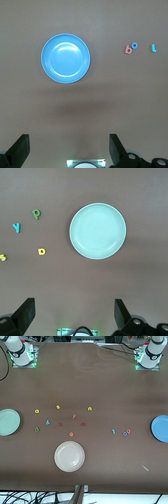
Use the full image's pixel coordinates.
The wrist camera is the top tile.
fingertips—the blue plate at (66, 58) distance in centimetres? From the end effector fingertips to the blue plate at (66, 58) it is 44cm.
